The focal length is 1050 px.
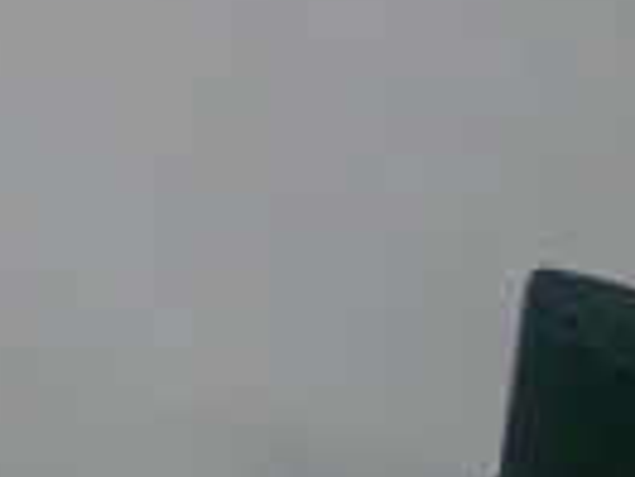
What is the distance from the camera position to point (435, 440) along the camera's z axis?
0.166m

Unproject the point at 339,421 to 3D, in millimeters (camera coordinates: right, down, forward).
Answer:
(3, 28, 163)

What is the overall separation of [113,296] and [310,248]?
0.125 feet

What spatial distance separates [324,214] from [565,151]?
60 mm

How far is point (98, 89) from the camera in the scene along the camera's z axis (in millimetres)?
205

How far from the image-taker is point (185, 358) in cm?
16.3

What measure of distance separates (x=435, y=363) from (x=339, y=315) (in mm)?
17

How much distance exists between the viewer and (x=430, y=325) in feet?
0.602

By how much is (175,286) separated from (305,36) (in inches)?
3.33

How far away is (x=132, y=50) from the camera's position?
8.57 inches

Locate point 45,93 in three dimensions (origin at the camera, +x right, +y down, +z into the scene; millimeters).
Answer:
(-53, -29, 200)

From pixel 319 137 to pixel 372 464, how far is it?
0.247ft

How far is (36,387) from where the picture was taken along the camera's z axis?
15.1 centimetres

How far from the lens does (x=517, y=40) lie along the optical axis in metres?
0.257

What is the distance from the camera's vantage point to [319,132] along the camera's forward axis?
214mm

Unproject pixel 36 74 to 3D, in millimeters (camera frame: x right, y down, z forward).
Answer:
(-56, -33, 204)

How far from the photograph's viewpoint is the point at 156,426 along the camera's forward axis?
6.02 inches
